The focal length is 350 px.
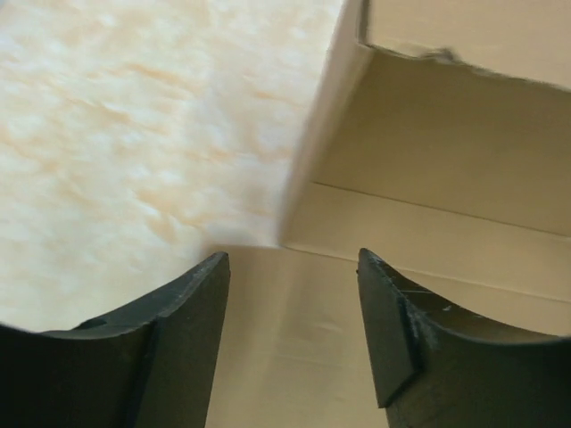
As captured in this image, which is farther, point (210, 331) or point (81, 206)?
point (81, 206)

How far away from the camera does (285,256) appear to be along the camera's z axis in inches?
10.33

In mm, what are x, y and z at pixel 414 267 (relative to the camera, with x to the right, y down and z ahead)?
(98, 41, 275)

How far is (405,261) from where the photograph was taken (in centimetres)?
27.5

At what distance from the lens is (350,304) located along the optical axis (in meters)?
0.257

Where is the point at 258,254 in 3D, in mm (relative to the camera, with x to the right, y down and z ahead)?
(-24, 30, 260)

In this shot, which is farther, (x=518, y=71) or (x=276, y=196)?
(x=276, y=196)

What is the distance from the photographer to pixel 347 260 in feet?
0.880

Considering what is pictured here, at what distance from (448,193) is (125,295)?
0.239 m

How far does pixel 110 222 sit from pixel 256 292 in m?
0.118

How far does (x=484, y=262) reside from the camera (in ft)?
0.936

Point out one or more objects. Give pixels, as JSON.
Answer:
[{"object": "cardboard", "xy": [428, 160]}]

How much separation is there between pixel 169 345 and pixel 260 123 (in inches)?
9.64

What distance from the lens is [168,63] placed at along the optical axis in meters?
0.305

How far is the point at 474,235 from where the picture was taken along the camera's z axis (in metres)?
0.292

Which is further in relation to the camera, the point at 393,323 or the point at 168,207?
the point at 168,207

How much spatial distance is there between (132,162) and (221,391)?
18.0 cm

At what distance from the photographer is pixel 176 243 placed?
254mm
